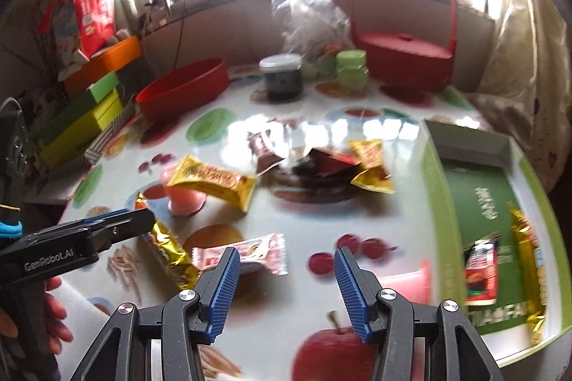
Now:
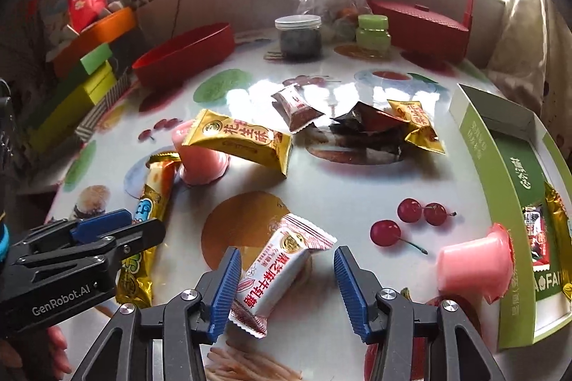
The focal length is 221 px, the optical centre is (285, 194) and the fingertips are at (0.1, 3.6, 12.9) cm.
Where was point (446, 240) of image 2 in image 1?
[381, 272]
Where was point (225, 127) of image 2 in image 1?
[199, 172]
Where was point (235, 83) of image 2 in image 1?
[221, 123]
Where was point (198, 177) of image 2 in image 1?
[181, 210]
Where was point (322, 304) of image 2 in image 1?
[262, 317]
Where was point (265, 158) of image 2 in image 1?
[229, 198]
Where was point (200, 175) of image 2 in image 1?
[183, 208]
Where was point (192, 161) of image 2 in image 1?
[177, 196]
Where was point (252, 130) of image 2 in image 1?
[221, 174]
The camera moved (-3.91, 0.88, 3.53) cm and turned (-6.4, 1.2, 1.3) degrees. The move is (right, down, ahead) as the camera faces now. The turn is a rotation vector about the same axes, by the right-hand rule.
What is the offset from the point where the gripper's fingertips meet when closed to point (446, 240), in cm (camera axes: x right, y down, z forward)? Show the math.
Match in image 1: (381, 272)
Lens distortion: too large to triangulate
Estimated depth: about 11.7 cm
Right of the camera: about 10.9 cm
Down from the camera: about 3.1 cm
Offset = (right, down, depth) - fingertips = (10.9, 3.1, 11.7) - (0.1, 3.6, 12.9) = (10.8, -0.5, -1.2) cm
Between the fingers? no
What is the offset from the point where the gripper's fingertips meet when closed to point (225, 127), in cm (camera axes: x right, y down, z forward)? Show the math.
Match in image 1: (199, 172)
Lens distortion: small
Without the rotation = (199, 172) rotated by (6.4, -1.2, -1.3) degrees = (191, 148)
Parallax in x = 191 - 225 = -34 px
Pixels from centre = 191 - 285 = -94 px
Depth = (focal length * move right - pixels from centre * move ahead) / parallax = (221 * (-3.91) - (-94) * 3.53) / (-34) = (-864.11 - (-331.82)) / (-34) = -532.29 / (-34) = 15.7 cm
Right of the camera: about -4.5 cm
Down from the camera: about -5.1 cm
Offset = (right, down, depth) - fingertips = (-4.5, -5.1, 15.7) - (0.1, 3.6, 12.9) = (-4.6, -8.7, 2.8) cm
Between the fingers? no
